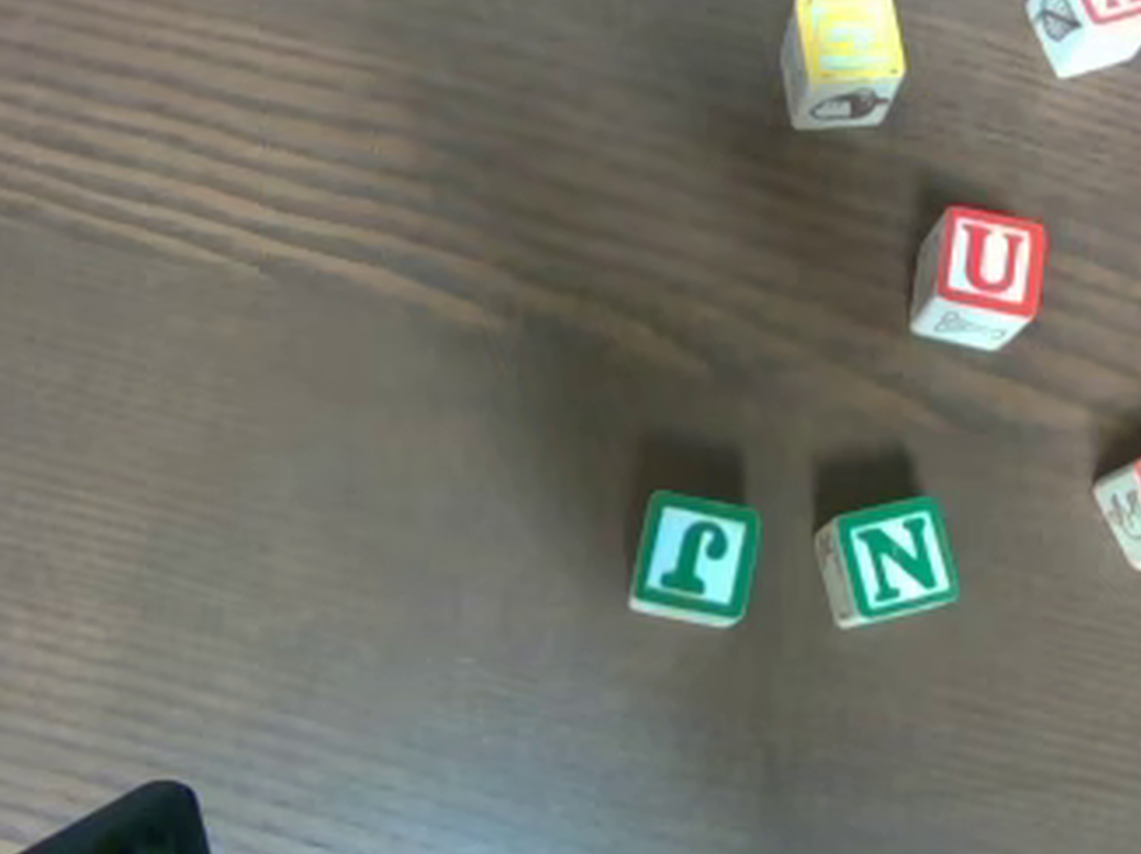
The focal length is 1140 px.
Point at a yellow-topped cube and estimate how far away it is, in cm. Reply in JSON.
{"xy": [841, 57], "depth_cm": 34.2}
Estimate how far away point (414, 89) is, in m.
0.36
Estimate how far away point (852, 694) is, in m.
0.33
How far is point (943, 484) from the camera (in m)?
0.35
